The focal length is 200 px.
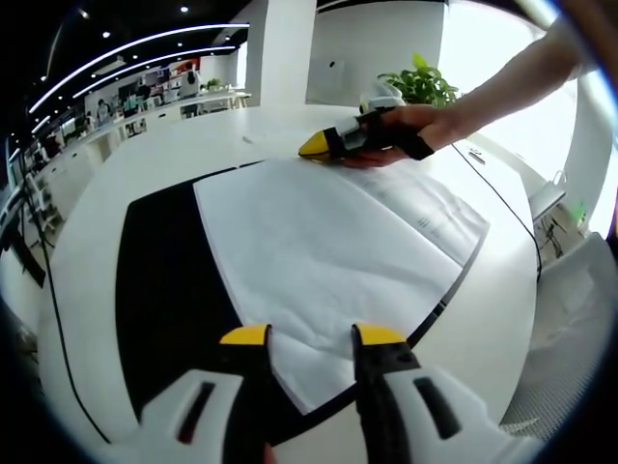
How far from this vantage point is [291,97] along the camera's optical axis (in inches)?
97.20

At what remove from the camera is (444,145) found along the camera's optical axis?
0.222 m

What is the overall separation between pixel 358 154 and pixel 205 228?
234 mm

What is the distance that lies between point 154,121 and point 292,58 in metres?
1.936

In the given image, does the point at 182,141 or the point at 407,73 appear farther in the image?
the point at 407,73

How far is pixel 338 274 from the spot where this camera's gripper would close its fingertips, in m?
0.053

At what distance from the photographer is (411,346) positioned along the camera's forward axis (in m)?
0.116

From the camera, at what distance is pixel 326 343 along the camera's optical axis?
116mm

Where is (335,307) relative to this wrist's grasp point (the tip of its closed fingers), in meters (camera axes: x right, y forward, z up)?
(0.013, 0.021, 0.005)

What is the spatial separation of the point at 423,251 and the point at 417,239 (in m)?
0.018

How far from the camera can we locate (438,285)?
15.1 cm

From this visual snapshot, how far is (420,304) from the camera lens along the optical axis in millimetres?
138

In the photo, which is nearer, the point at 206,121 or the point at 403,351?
the point at 403,351

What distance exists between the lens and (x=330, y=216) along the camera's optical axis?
211 millimetres

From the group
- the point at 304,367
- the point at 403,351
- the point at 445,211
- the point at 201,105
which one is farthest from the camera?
the point at 201,105

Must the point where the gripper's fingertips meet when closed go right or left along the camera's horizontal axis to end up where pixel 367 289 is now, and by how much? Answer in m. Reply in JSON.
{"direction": "right", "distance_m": 0.039}

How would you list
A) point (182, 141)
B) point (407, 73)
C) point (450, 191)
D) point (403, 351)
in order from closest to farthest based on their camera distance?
point (403, 351) → point (450, 191) → point (182, 141) → point (407, 73)

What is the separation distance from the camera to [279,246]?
17.6 centimetres

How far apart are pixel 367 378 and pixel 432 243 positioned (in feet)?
0.556

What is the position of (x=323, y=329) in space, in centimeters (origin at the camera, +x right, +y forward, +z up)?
(0.7, 12.4, -6.4)

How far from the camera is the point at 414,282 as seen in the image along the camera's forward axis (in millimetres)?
153

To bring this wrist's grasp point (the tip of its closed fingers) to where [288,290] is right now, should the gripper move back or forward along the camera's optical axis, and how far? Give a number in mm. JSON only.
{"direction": "forward", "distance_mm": 29}

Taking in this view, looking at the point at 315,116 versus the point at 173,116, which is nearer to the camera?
the point at 315,116

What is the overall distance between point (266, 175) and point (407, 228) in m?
0.194

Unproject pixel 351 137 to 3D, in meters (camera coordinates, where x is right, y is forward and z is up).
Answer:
(0.058, 0.274, 0.138)

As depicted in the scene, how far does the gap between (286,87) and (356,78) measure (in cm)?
105.9

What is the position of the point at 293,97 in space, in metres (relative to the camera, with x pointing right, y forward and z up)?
(-0.270, 2.486, 1.948)
